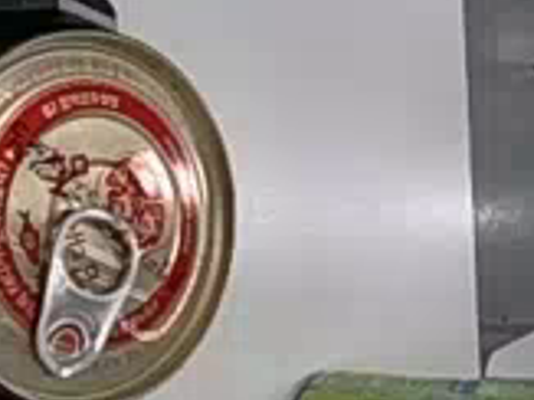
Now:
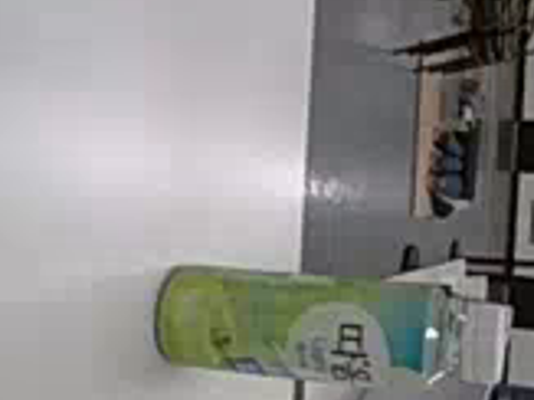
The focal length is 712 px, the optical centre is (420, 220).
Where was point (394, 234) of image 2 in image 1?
out of view
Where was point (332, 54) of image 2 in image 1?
[473, 76]
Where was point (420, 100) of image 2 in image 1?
out of view
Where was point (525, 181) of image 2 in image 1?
out of view
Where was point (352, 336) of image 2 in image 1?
out of view
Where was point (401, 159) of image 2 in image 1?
out of view
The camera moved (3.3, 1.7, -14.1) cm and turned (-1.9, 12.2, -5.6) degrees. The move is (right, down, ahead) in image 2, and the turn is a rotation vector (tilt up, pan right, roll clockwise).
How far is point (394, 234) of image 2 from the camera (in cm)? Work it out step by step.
Same point in image 1: out of view, so can't triangulate
Estimated depth: about 417.2 cm
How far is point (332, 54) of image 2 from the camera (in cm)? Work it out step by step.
Same point in image 1: (473, 76)
Lens distortion: small
Corrected for the turn = (473, 76) rotated by (1.9, -12.2, 5.6) degrees = (336, 49)
Disparity in y = 49 - 54 = -5 px, too small to triangulate
Estimated depth: about 309.8 cm
